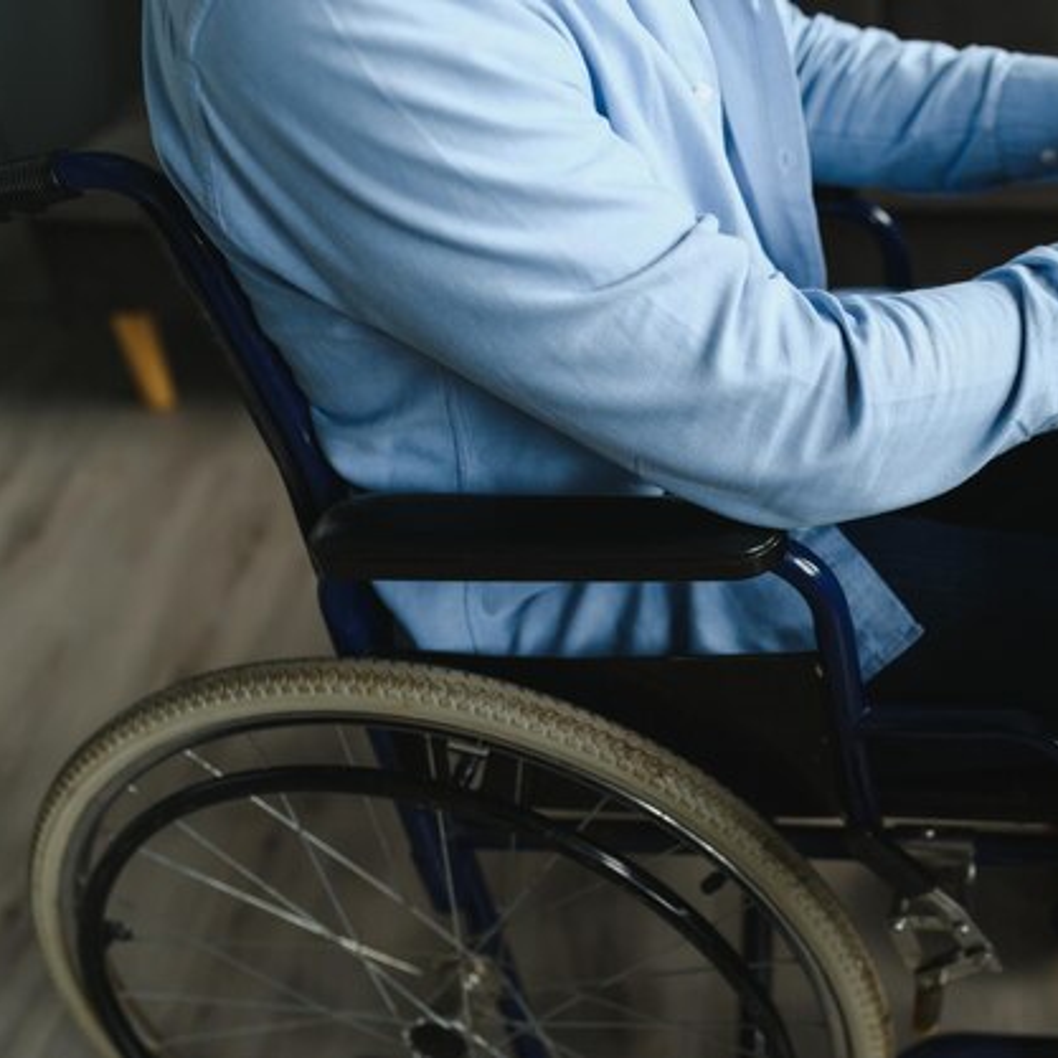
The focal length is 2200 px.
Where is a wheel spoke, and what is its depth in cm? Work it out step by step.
Position in the image: (282, 914)
Edges: (140, 853), (419, 975)
Size in the image = sqrt((419 - 140)**2 + (975 - 853)**2) = 305 px
Physical size ~ 24.3 cm
Depth = focal length * physical size / size in the image = 2200 * 24.3 / 305 = 175.3 cm
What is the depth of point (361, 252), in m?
1.356
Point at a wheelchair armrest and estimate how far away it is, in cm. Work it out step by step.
Position in the image: (536, 541)
Edges: (308, 536), (785, 546)
Size in the image = sqrt((785 - 308)**2 + (546 - 536)**2) = 477 px
Physical size ~ 31.0 cm
Depth = focal length * physical size / size in the image = 2200 * 31.0 / 477 = 143.0 cm
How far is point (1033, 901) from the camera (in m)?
2.189
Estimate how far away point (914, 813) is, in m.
1.623
